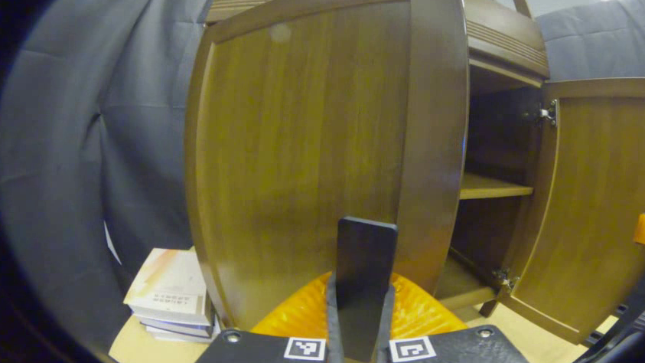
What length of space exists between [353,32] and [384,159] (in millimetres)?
87

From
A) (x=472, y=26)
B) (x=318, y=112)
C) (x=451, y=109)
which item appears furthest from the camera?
(x=472, y=26)

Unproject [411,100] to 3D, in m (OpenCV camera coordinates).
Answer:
(0.047, -0.049, 0.117)

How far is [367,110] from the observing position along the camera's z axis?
12.7cm

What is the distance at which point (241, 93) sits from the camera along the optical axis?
0.464 feet

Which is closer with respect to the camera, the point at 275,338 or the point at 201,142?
the point at 275,338

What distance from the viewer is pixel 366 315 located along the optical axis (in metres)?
0.113

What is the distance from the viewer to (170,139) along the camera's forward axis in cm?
67.1

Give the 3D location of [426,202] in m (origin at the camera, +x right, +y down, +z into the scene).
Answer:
(0.057, 0.014, 0.127)

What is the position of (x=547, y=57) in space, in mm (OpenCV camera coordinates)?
(304, -189, 183)

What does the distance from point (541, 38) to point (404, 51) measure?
0.299 m

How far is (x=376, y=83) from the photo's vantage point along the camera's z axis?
0.122 m

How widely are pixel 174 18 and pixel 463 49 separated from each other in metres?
0.999

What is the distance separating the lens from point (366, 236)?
0.109 metres

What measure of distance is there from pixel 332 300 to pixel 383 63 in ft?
0.473

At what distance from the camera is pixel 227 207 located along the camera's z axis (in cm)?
16.6

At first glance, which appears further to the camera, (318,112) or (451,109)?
(318,112)

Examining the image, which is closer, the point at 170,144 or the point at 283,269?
the point at 283,269

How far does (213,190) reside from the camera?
166 millimetres

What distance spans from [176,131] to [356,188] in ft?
2.465

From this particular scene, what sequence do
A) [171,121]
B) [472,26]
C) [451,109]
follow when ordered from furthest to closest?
[171,121]
[472,26]
[451,109]

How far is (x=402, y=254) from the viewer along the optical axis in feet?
0.443

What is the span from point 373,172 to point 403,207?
0.095 feet
